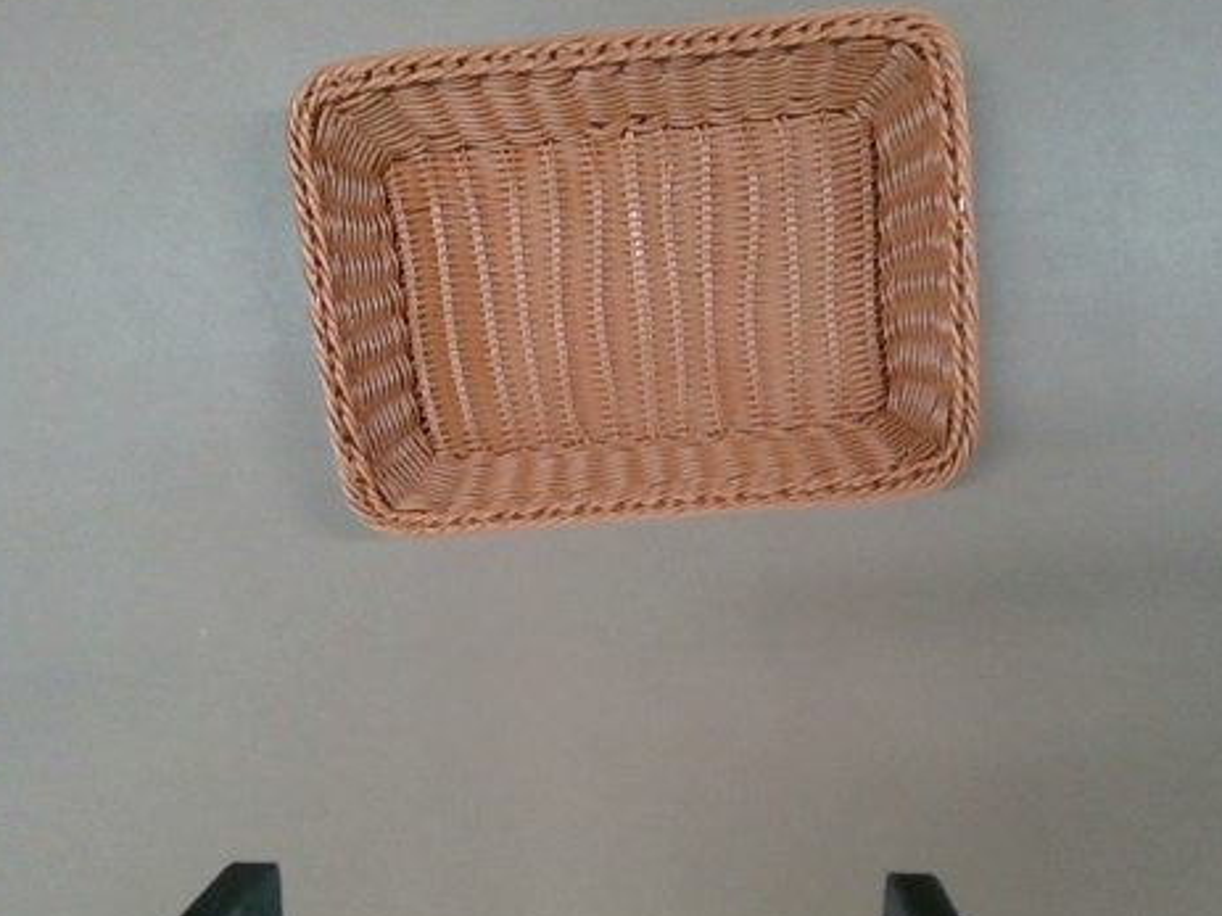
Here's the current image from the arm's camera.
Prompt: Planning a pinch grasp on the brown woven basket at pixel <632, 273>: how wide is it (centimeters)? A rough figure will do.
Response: Somewhere near 25 cm.

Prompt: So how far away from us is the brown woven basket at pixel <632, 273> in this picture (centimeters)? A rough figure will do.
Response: Estimated at 59 cm.

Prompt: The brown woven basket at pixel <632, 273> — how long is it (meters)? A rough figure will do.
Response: Maybe 0.35 m.

